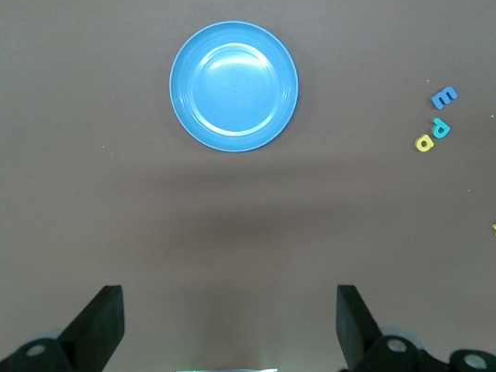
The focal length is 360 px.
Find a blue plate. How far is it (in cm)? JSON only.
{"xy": [233, 75], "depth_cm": 56.5}
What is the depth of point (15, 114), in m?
0.582
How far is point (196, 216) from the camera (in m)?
0.618
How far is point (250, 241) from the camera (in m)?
0.627
